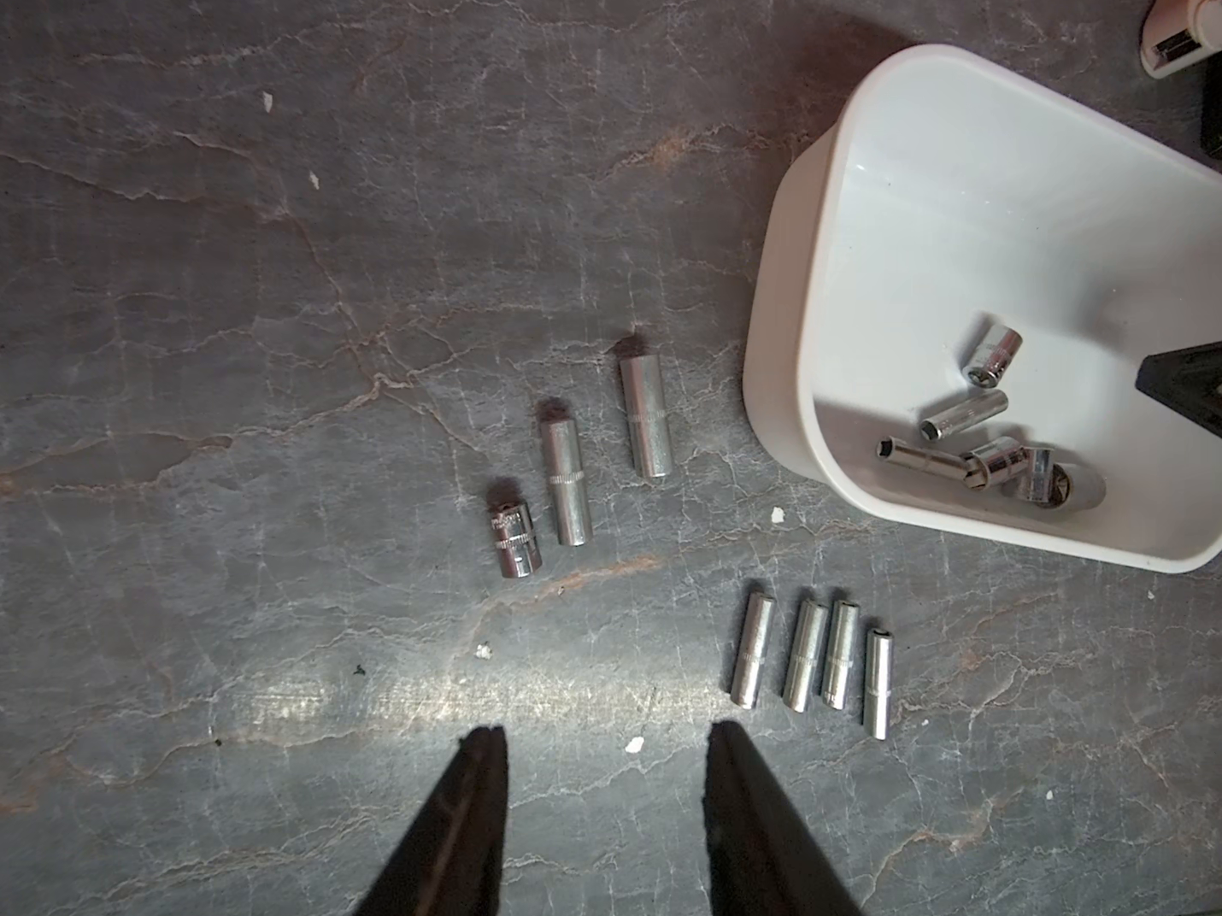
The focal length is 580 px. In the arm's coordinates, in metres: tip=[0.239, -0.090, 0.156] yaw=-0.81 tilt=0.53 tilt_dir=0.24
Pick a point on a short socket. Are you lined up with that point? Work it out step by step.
Short socket: at (510, 520)
Spot straight below the gripper: (509, 559)
Error right in the picture ≈ 0.000 m
Error up in the picture ≈ 0.014 m
Picture right, in the arm's axes = (cos(yaw), sin(yaw)) = (cos(-0.81), sin(-0.81)) = (0.689, -0.724)
Picture up, in the arm's axes = (-sin(yaw), cos(yaw)) = (0.724, 0.689)
Move = error right × picture right + error up × picture up = 0.000 × (0.689, -0.724) + 0.014 × (0.724, 0.689) = (0.010, 0.010) m
Goal = tip + move = (0.239, -0.090) + (0.010, 0.010) = (0.249, -0.080) m
Length of the move = √(0.010² + 0.010²) = 0.014 m
Lined up (within 0.02 m)? 0.014 < 0.02, so yes
